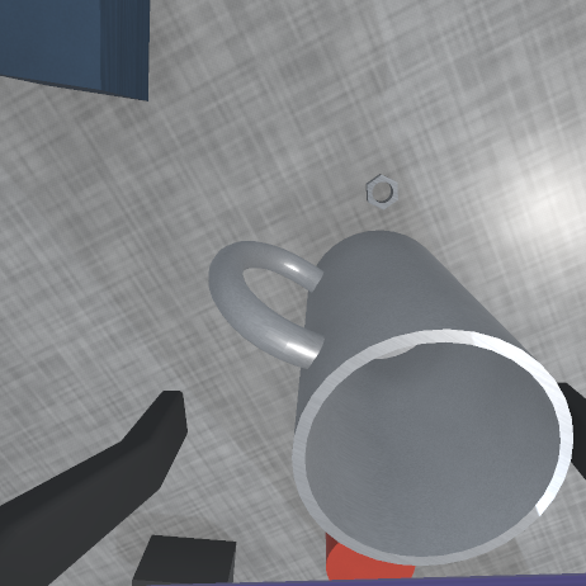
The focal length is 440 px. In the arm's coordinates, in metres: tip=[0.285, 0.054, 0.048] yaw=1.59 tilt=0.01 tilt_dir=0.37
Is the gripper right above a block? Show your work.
Block: at (61, 32)
Going straight down, the gripper lands at: (347, 298)
Error right in the image ≈ -0.090 m
Error up in the image ≈ 0.103 m
Image right, in the arm's axes = (cos(yaw), sin(yaw)) = (cos(1.59), sin(1.59)) = (-0.019, 1.000)
Image up, in the arm's axes = (-sin(yaw), cos(yaw)) = (-1.000, -0.019)
Move = error right × image right + error up × image up = -0.090 × (-0.019, 1.000) + 0.103 × (-1.000, -0.019) = (-0.101, -0.092) m
Target = tip + move = (0.285, 0.054) + (-0.101, -0.092) = (0.184, -0.038) m
Length of the move = √((-0.101)² + (-0.092)²) = 0.137 m
Lined up (within 0.02 m)? 0.137 ≥ 0.02, so no
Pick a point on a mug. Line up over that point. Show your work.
Mug: at (409, 414)
Going straight down, the gripper lands at: (347, 298)
Error right in the image ≈ 0.021 m
Error up in the image ≈ -0.030 m
Image right, in the arm's axes = (cos(yaw), sin(yaw)) = (cos(1.59), sin(1.59)) = (-0.019, 1.000)
Image up, in the arm's axes = (-sin(yaw), cos(yaw)) = (-1.000, -0.019)
Move = error right × image right + error up × image up = 0.021 × (-0.019, 1.000) + (-0.030) × (-1.000, -0.019) = (0.030, 0.022) m
Target = tip + move = (0.285, 0.054) + (0.030, 0.022) = (0.315, 0.076) m
Length of the move = √(0.030² + 0.022²) = 0.037 m
Lined up already (within 0.02 m)? 0.037 ≥ 0.02, so no
